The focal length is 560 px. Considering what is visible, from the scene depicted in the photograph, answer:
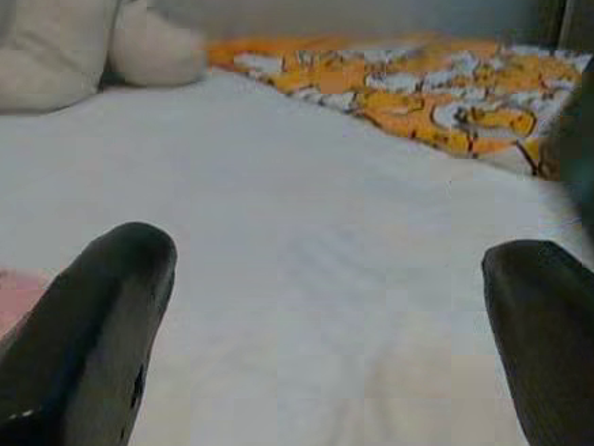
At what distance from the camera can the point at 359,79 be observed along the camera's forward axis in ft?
3.650

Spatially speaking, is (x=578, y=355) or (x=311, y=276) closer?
(x=578, y=355)

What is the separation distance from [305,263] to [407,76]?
723 mm

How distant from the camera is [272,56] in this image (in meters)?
1.263

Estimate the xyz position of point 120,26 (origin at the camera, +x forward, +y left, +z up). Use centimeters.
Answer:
(103.8, 33.6, 37.3)

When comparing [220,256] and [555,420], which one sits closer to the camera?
[555,420]

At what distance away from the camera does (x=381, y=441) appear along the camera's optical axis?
33.5 cm

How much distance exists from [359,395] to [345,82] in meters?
0.820

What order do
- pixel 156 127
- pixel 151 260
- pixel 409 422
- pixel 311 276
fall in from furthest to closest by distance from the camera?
pixel 156 127 → pixel 311 276 → pixel 409 422 → pixel 151 260

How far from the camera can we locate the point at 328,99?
99.5cm

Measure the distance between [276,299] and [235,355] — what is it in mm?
77

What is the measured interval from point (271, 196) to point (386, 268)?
189 mm

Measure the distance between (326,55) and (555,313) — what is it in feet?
4.238

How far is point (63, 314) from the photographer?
0.228 feet

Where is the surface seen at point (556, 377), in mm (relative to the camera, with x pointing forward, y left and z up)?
(79, -36, -21)

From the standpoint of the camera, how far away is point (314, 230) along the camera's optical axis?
57.4 centimetres

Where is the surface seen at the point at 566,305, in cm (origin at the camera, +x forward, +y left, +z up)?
(7.9, -3.7, -1.1)

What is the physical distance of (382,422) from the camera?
349mm

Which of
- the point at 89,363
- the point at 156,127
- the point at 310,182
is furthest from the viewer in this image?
the point at 156,127

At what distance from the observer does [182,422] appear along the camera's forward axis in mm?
340

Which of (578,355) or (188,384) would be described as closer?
(578,355)

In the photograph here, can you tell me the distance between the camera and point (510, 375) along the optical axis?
3.75 inches

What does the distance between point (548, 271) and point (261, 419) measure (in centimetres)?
28.7
